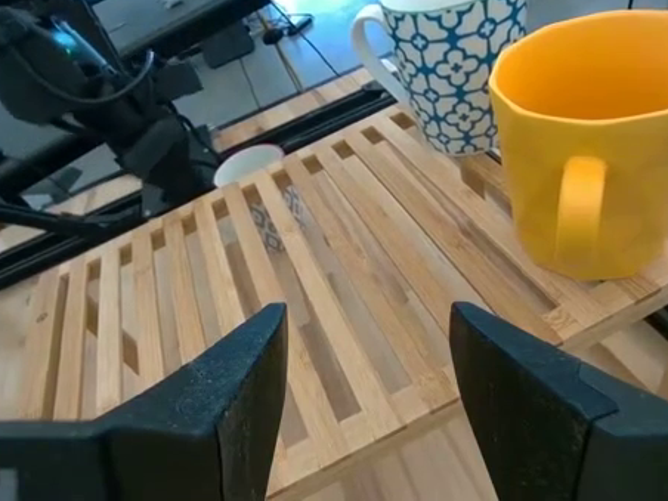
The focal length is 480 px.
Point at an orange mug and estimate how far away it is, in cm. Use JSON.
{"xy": [614, 132], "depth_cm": 16.6}
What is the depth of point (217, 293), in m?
0.307
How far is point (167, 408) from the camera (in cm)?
6.1
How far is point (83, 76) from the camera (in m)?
0.362
